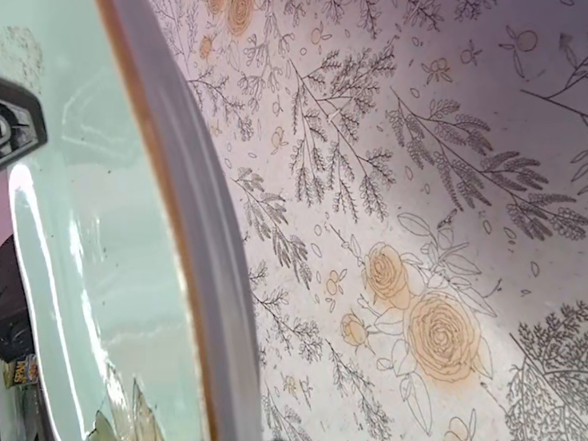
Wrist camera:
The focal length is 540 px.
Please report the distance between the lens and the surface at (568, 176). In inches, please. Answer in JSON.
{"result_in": 8.5}

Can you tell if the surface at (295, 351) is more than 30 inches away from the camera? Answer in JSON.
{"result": false}

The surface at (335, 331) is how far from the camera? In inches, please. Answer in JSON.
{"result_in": 12.6}

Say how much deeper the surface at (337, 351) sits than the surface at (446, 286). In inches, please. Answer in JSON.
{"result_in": 2.4}

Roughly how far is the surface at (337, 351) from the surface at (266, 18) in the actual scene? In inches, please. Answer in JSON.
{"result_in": 8.4}

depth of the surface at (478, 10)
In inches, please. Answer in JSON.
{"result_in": 9.5}

